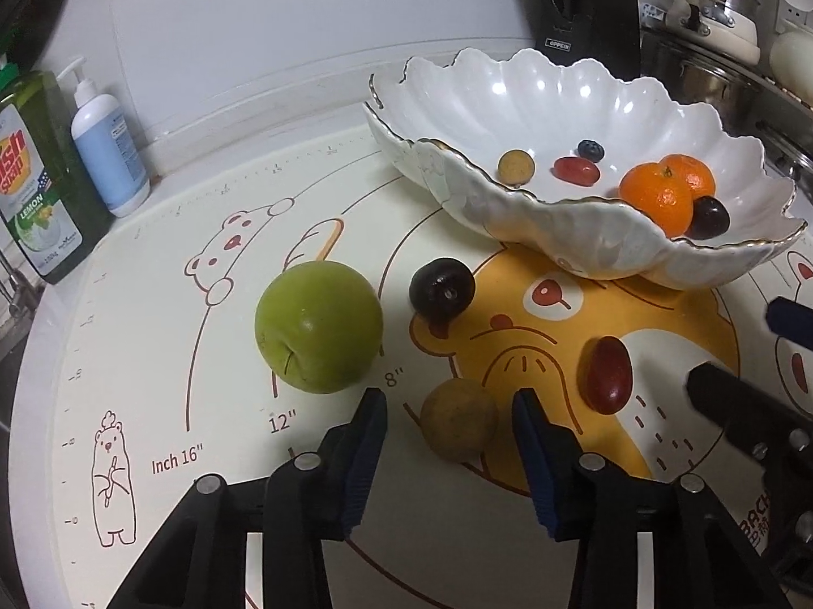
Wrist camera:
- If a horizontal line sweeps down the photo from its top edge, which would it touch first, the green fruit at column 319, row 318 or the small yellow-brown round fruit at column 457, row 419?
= the green fruit
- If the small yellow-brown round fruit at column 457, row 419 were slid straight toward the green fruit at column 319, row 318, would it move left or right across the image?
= left
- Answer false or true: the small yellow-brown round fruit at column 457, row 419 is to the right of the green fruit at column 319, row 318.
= true
